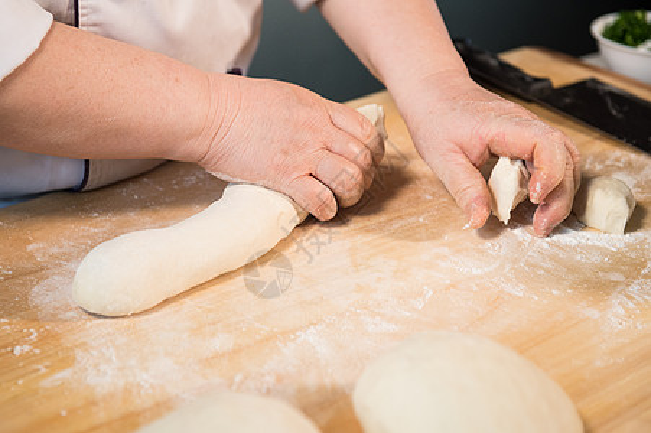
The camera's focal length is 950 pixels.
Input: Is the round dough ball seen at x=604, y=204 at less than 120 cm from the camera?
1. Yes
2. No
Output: 1
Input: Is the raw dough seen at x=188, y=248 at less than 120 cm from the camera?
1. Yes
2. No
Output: 1
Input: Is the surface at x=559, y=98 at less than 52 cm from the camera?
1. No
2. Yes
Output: 1
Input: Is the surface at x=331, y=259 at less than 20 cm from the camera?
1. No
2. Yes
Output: 1
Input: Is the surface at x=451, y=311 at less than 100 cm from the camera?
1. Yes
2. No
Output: 1
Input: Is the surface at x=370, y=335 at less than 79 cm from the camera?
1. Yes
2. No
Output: 1
